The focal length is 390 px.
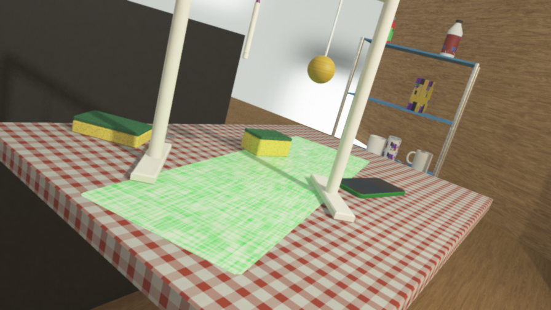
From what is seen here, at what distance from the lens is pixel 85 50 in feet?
3.110

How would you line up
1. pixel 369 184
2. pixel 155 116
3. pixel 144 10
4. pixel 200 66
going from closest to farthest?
1. pixel 155 116
2. pixel 369 184
3. pixel 144 10
4. pixel 200 66

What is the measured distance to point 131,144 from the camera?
0.604m

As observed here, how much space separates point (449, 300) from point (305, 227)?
176.9 cm

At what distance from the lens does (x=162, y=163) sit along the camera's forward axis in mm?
546

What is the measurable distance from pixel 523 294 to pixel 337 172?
7.275 feet

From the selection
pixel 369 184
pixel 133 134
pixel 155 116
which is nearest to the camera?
pixel 155 116

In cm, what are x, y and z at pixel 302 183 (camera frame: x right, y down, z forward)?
(4.5, 4.9, 65.6)

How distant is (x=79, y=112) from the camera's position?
3.251 ft

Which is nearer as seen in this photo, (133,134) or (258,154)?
(133,134)

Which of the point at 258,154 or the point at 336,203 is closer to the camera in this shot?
the point at 336,203

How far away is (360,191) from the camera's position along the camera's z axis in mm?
670

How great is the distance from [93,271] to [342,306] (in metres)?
1.092

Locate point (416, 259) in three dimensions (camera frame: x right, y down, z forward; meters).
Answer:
(0.177, 0.131, 0.484)

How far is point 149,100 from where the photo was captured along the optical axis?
45.10 inches

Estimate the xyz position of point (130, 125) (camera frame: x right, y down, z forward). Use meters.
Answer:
(-0.237, -0.049, 0.629)

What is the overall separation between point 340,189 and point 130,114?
0.706m

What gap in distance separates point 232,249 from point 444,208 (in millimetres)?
507

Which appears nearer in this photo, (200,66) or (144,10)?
(144,10)

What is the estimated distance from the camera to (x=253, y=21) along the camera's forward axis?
20.50 inches

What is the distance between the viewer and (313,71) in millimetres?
541

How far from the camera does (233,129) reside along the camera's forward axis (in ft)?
3.010

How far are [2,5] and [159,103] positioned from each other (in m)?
0.526
